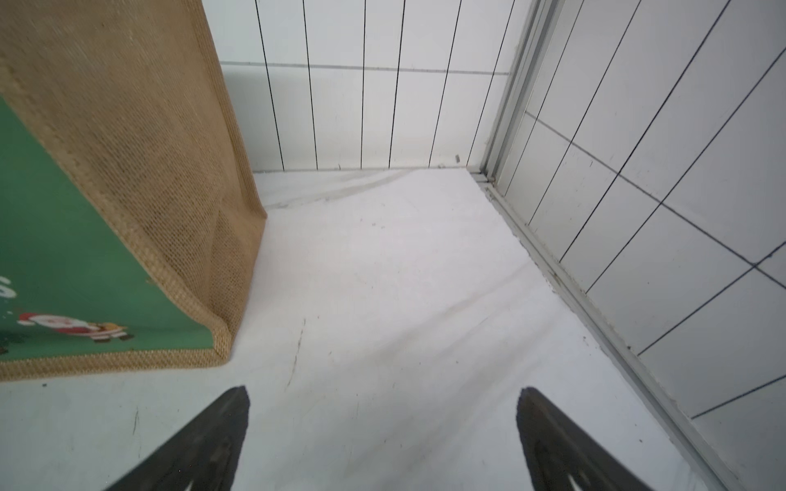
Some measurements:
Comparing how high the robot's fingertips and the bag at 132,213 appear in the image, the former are lower.
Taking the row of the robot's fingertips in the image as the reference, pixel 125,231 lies above it.
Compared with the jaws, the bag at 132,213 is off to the left.
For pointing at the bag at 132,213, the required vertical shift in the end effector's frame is up.
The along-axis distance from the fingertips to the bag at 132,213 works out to 0.072 metres.
